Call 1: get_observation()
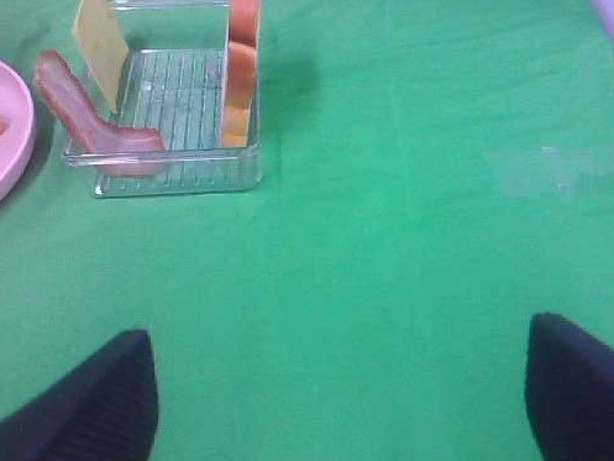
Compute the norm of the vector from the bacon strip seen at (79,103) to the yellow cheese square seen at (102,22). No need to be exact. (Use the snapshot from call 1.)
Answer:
Roughly 10 cm
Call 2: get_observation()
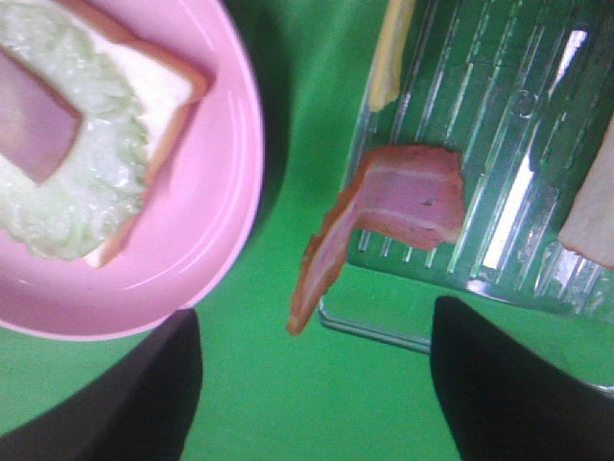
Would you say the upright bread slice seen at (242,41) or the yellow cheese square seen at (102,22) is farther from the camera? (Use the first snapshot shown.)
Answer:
The yellow cheese square
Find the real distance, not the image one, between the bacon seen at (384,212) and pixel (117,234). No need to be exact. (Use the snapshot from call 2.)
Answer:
Roughly 13 cm
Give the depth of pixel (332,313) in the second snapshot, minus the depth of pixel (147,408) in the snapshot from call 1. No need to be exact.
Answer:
14 cm
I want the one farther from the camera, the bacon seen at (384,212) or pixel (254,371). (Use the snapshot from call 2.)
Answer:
Pixel (254,371)
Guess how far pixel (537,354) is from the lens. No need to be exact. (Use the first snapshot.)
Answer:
Roughly 11 cm
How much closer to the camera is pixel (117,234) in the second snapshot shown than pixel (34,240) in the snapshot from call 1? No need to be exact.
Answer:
21 cm
